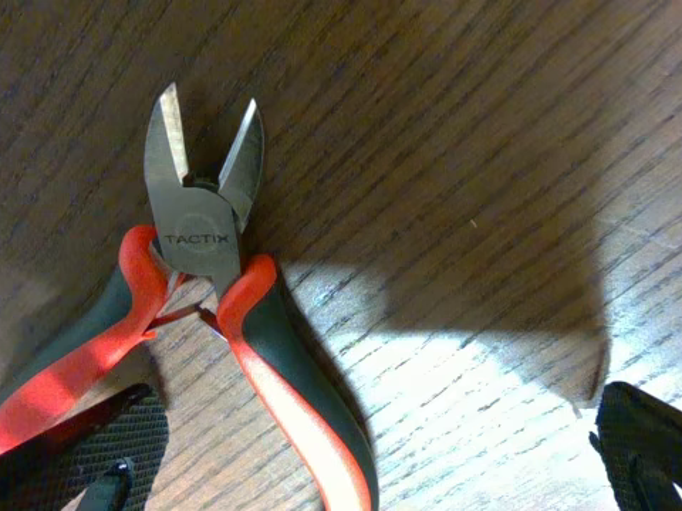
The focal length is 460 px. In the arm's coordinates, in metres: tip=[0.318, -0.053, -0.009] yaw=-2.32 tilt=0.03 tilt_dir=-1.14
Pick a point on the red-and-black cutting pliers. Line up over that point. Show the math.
Red-and-black cutting pliers: pixel (201, 210)
Going straight down, the gripper lands at: (371, 404)
Gap right in the image ≈ -0.026 m
Gap up in the image ≈ 0.047 m
Image right, in the arm's axes = (cos(yaw), sin(yaw)) = (cos(-2.32), sin(-2.32)) = (-0.681, -0.732)
Image up, in the arm's axes = (-sin(yaw), cos(yaw)) = (0.732, -0.681)
Move = gap right × image right + gap up × image up = -0.026 × (-0.681, -0.732) + 0.047 × (0.732, -0.681) = (0.052, -0.013) m
New position = tip + move = (0.318, -0.053) + (0.052, -0.013) = (0.370, -0.066) m
Distance to move = √(0.052² + (-0.013)²) = 0.054 m
Lined up before the move (within 0.02 m)? 0.054 ≥ 0.02, so no
